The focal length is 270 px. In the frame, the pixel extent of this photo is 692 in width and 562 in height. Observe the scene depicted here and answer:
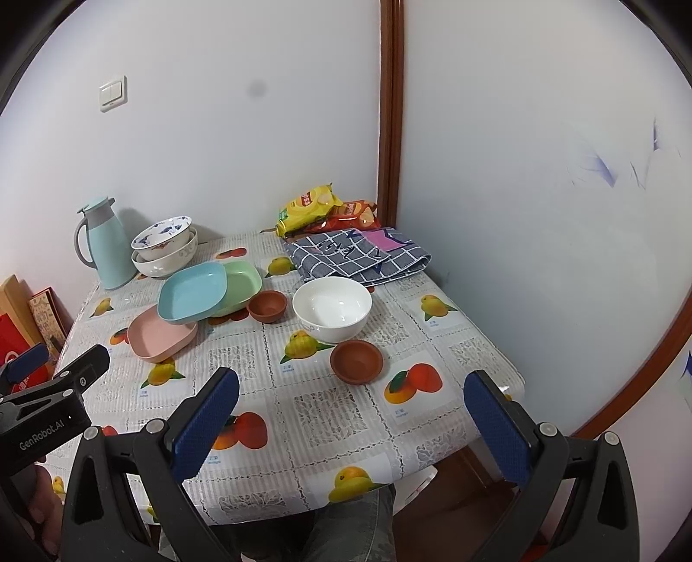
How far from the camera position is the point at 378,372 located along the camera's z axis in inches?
13.63

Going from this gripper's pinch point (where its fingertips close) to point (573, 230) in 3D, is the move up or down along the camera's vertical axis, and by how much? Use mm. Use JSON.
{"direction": "up", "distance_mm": 144}

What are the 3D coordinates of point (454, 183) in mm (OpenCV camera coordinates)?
(249, -269, 574)

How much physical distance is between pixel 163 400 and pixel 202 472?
5.27 inches

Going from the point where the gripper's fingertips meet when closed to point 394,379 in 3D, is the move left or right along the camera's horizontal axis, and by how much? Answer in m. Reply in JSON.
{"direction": "right", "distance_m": 0.060}

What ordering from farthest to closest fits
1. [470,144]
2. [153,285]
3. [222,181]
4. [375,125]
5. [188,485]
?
1. [375,125]
2. [222,181]
3. [153,285]
4. [470,144]
5. [188,485]

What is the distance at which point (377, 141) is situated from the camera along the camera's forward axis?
750 millimetres

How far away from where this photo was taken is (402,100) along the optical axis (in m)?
0.63

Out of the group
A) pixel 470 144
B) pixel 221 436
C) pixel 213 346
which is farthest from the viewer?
pixel 470 144

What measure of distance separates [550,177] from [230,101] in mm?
766

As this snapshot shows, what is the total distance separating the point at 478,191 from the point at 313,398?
1.724ft

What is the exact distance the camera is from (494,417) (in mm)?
78

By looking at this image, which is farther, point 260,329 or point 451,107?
point 451,107

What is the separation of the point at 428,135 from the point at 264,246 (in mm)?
532

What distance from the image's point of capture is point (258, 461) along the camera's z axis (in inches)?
10.23

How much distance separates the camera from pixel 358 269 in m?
0.53

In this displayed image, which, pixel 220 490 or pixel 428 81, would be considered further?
pixel 428 81

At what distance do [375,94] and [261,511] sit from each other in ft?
3.24

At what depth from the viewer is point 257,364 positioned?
14.82 inches

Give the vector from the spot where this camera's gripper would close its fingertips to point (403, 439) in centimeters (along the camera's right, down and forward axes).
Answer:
(6.2, 14.3, 16.0)

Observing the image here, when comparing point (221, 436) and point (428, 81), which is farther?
point (428, 81)

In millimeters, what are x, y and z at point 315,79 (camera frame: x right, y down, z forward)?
(-102, -611, 569)

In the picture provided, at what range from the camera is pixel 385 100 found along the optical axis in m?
0.64

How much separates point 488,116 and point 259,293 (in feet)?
1.91

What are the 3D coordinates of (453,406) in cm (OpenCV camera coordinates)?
(13.8, 15.1, 31.9)

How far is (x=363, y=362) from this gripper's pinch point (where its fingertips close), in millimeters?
250

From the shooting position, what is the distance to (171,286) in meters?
0.44
